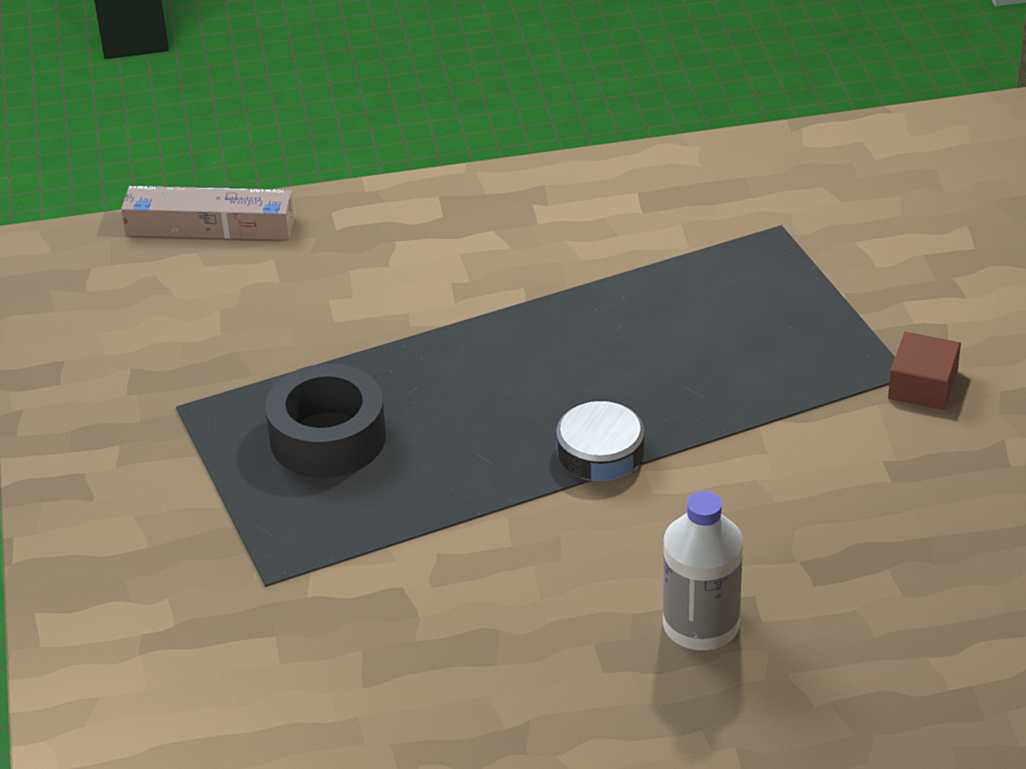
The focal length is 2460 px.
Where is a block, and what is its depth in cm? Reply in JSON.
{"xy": [924, 370], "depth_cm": 242.4}
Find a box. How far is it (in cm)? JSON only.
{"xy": [208, 213], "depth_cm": 266.3}
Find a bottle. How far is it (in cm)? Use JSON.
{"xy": [702, 576], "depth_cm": 214.5}
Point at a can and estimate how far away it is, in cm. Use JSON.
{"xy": [600, 441], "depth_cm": 236.4}
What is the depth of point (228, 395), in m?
2.485
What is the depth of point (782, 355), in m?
2.504
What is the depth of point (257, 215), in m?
2.659
